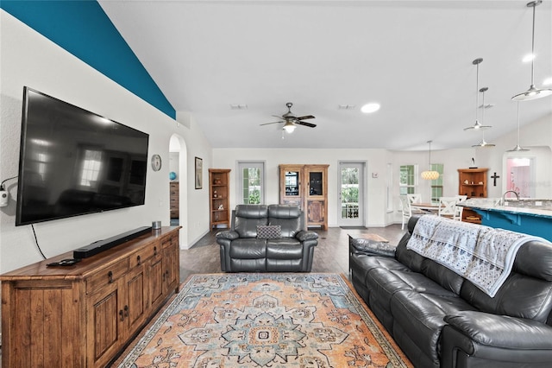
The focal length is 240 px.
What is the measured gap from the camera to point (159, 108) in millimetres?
4008

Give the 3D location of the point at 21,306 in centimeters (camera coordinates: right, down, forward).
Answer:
(-155, 75, 145)

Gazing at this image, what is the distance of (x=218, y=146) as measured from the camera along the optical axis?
6.99 m

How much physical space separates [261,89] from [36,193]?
333 cm

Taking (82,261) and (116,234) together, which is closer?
(82,261)

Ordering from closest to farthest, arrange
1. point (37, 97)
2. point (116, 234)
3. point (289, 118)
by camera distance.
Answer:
point (37, 97) < point (116, 234) < point (289, 118)

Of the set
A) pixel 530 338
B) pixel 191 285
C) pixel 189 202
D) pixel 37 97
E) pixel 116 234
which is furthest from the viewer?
pixel 189 202

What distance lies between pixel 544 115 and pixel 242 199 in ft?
25.6

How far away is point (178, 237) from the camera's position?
121 inches

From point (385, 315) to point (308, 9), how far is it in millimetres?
3217

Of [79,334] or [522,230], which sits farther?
[522,230]

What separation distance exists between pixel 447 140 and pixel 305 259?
5901 millimetres

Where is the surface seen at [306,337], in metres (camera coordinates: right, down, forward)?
(0.28, 1.38, 2.13)

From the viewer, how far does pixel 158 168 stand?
3.68 m

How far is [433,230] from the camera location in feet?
8.55

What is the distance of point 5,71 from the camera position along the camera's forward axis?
161cm

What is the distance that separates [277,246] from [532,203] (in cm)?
500

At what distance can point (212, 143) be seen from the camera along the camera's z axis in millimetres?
6793

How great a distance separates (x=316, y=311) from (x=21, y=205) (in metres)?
2.61

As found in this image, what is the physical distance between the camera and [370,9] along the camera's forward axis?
8.57ft

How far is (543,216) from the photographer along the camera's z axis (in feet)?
9.30

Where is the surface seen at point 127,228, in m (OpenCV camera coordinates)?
(-1.83, 0.55, 2.92)

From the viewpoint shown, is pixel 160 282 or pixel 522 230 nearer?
pixel 160 282
